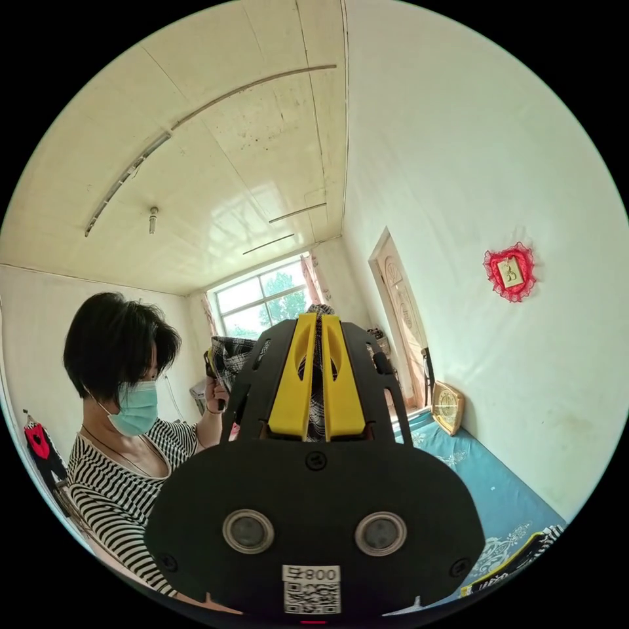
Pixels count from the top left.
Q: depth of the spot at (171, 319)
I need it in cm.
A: 342.3 cm
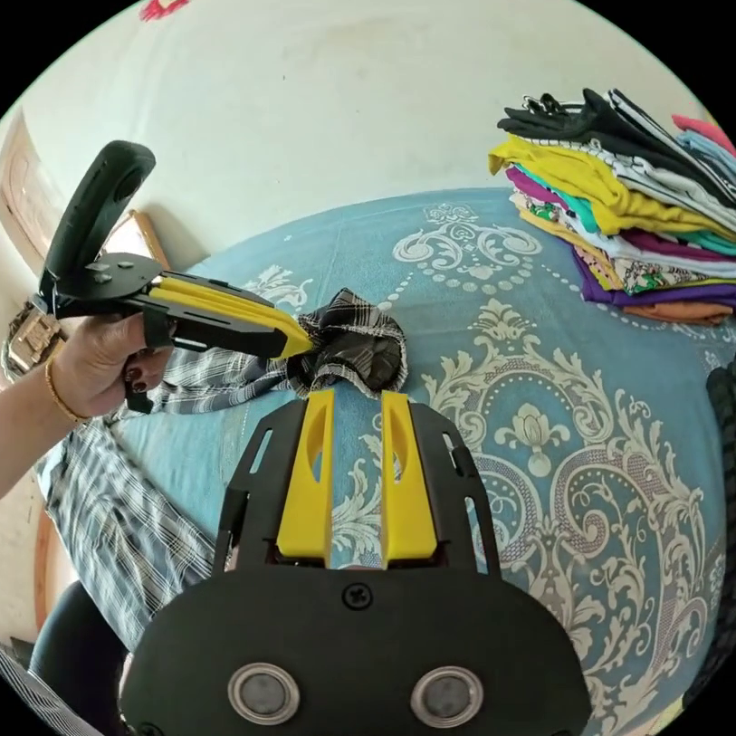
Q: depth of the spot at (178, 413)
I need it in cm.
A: 32.3 cm
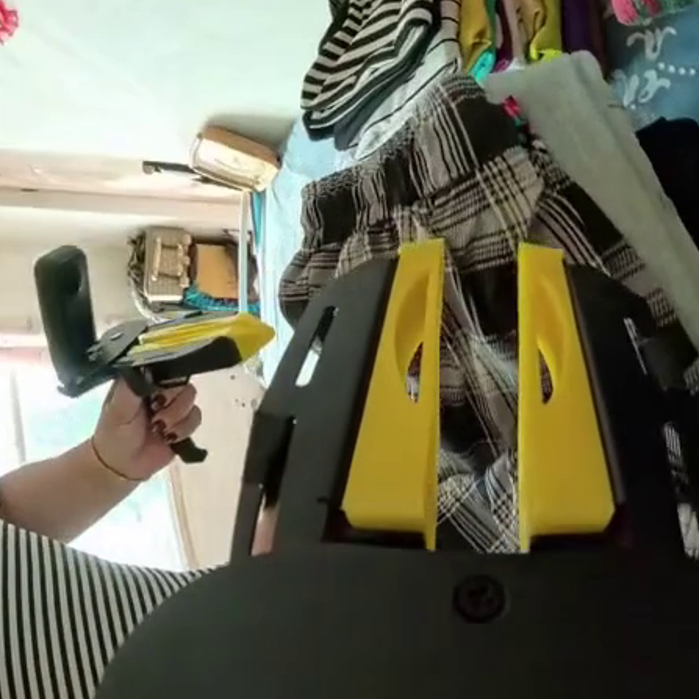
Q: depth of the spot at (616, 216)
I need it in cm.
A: 16.7 cm
